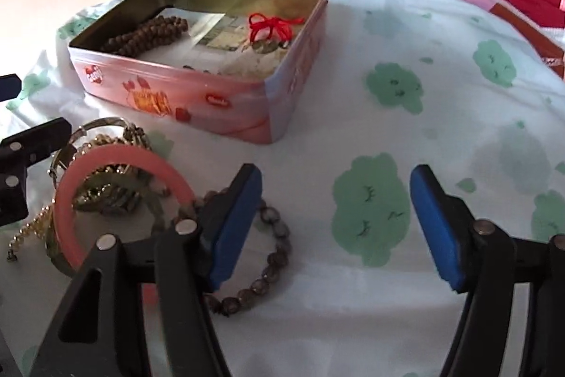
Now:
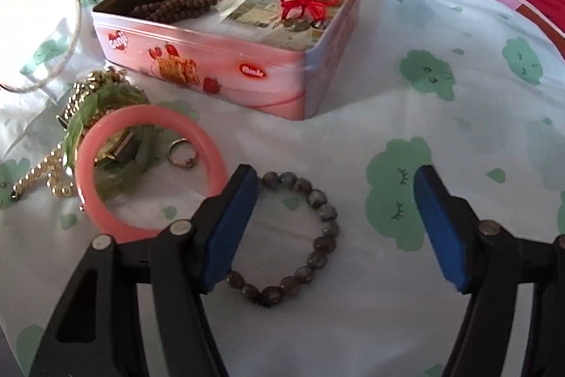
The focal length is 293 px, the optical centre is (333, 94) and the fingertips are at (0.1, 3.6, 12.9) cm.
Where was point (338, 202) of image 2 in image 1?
[303, 221]
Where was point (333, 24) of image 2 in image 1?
[295, 46]
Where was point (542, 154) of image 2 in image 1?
[515, 159]
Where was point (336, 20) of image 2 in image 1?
[297, 42]
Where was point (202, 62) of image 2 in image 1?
[172, 93]
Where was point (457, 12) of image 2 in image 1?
[427, 19]
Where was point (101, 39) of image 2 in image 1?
[79, 72]
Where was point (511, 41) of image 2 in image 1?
[483, 44]
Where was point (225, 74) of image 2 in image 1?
[193, 104]
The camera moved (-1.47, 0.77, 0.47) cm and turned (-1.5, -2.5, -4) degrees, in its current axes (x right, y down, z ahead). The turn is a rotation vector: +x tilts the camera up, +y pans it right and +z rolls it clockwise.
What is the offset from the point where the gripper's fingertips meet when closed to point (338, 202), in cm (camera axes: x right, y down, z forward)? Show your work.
Same point in image 1: (303, 221)
Lens distortion: too large to triangulate
Depth by eye ≈ 13.3 cm
Right of the camera ≈ 0.2 cm
Down from the camera ≈ 5.1 cm
Offset = (right, down, depth) - fingertips = (0.2, 5.1, 13.3) - (0.1, 3.6, 12.9) = (0.1, 1.5, 0.4) cm
If I closed now, would that point be between the fingertips? maybe
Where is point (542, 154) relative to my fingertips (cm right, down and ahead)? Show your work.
Same point in image 1: (515, 159)
Lens distortion: too large to triangulate
Depth by eye ≈ 15.8 cm
Right of the camera ≈ 14.2 cm
Down from the camera ≈ 4.0 cm
Offset = (right, down, depth) - fingertips = (14.2, 4.0, 15.8) - (0.1, 3.6, 12.9) = (14.1, 0.4, 2.9) cm
If I closed now, would that point be between the fingertips? no
